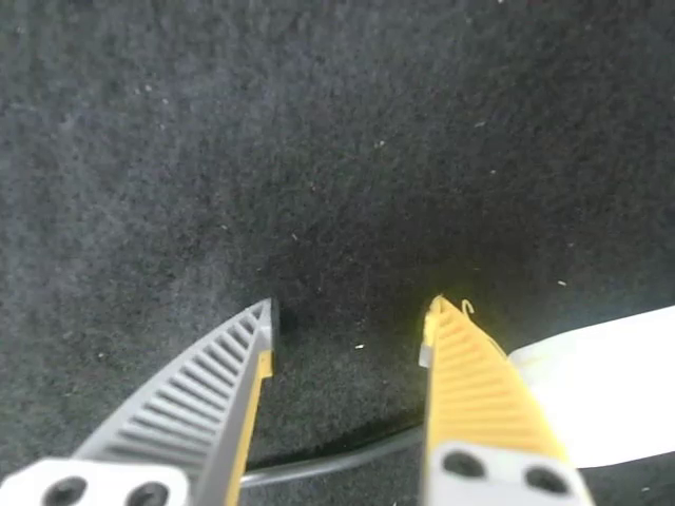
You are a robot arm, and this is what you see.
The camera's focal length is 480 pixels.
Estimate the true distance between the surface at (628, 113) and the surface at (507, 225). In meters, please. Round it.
Looks like 0.03 meters.
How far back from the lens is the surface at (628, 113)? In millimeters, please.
Roughly 103 millimeters.
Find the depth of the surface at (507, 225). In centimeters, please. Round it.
The surface at (507, 225) sits about 11 centimeters away.
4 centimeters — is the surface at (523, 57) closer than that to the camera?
No
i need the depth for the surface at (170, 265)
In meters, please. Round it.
0.11 meters from the camera.
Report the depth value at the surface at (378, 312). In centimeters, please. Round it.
Depth: 12 centimeters.
